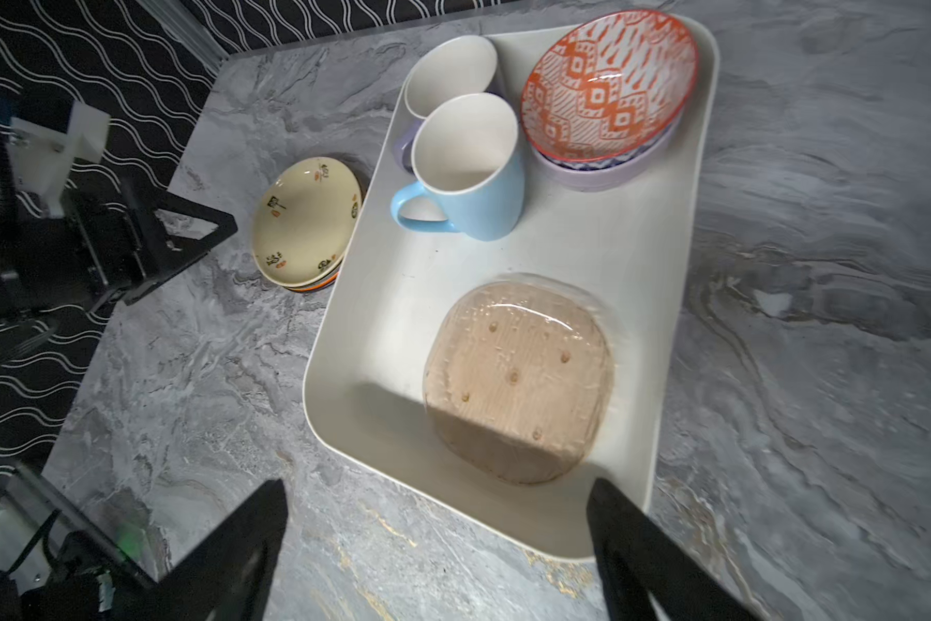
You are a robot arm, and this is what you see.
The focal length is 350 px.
From the hand's current position, the lavender bowl at (x=601, y=173) is to the right.
The axial distance from the jaws to the lavender bowl at (x=601, y=173) is 8.1 inches.
